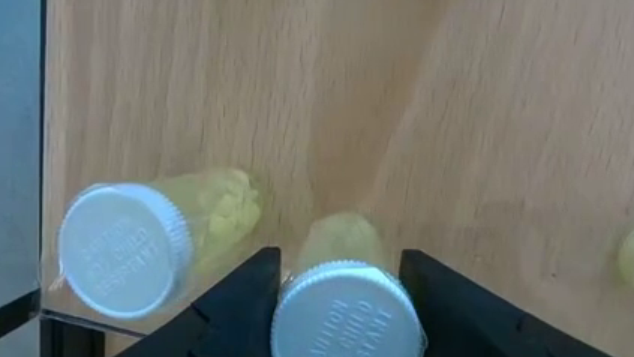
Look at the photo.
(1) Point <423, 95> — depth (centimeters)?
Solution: Looks like 13.5 cm.
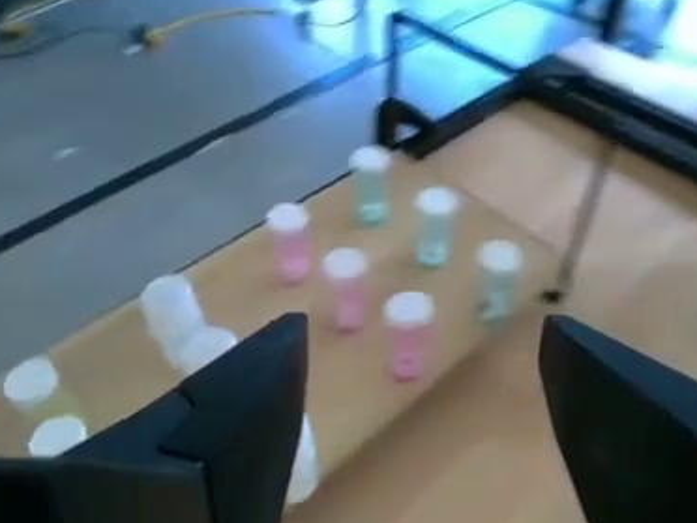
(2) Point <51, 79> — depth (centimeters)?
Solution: Looks like 236.4 cm.
